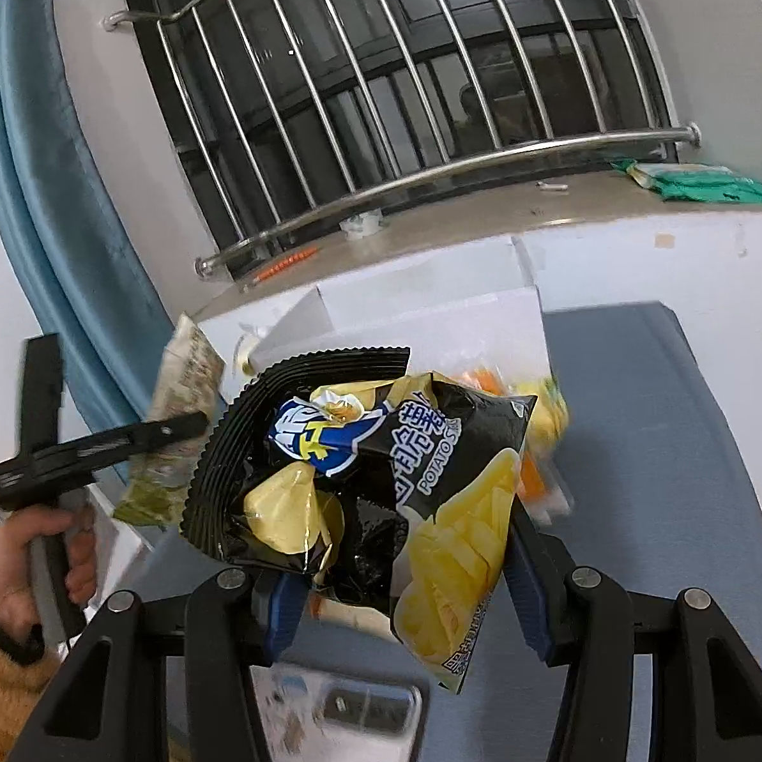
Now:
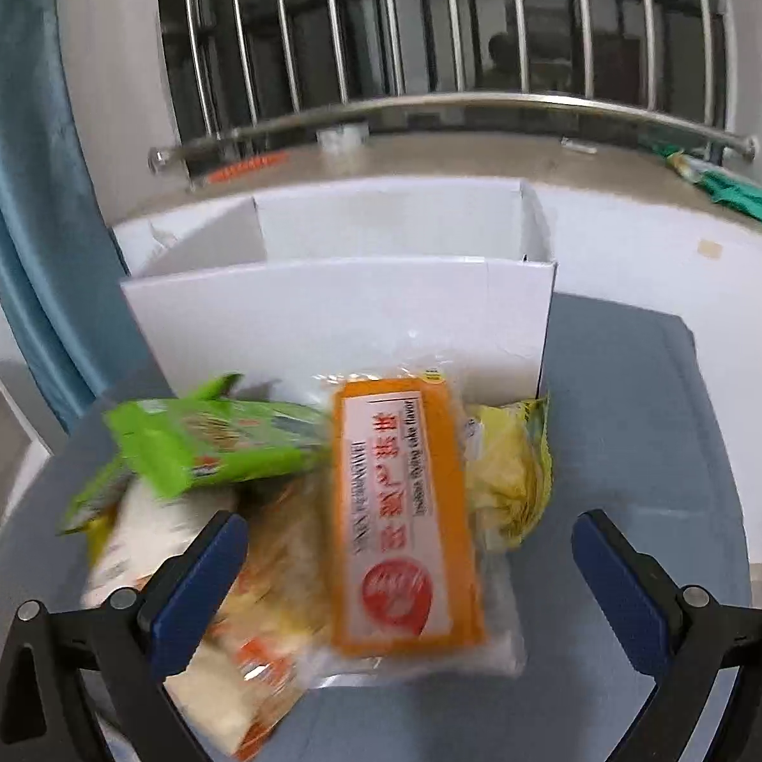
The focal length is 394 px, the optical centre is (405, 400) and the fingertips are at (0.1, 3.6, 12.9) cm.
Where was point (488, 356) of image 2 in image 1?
[514, 356]
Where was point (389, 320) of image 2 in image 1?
[447, 347]
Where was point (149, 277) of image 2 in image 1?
[264, 350]
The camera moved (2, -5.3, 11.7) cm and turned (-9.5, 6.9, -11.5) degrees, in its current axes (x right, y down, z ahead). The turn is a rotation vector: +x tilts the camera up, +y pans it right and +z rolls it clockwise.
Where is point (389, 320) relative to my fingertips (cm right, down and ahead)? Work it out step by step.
Same point in image 1: (447, 347)
Lens distortion: small
Corrected for the turn = (447, 347) rotated by (9.5, -6.9, 11.5) degrees = (417, 284)
Parallax in y = 284 - 320 = -36 px
Pixels from centre = 284 - 400 = -116 px
Depth = (focal length × move down - pixels from centre × move ahead) / parallax = (394 × (-5.3) - (-116) × 11.7) / (-36) = (-2088.2 - (-1357.2)) / (-36) = -731 / (-36) = 20.3 cm
Right of the camera = (x - centre x) × depth / focal length = (389 - 405) × 20.3 / 394 = -0.8 cm
Down from the camera = (y - centre y) × depth / focal length = (320 - 400) × 20.3 / 394 = -4.1 cm
From the fingertips = (right, down, depth) - fingertips = (-0.8, -4.1, 20.3) - (0.1, 3.6, 12.9) = (-0.9, -7.7, 7.4) cm
Would closing now pinch that exact spot? no
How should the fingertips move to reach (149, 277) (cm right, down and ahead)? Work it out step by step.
Same point in image 1: (264, 350)
Lens distortion: too large to triangulate
Estimated depth ≈ 24.7 cm
Right of the camera ≈ -19.8 cm
Down from the camera ≈ -9.5 cm
From the fingertips = (right, down, depth) - fingertips = (-19.8, -9.5, 24.7) - (0.1, 3.6, 12.9) = (-19.9, -13.1, 11.8) cm
Would closing now pinch that exact spot? no
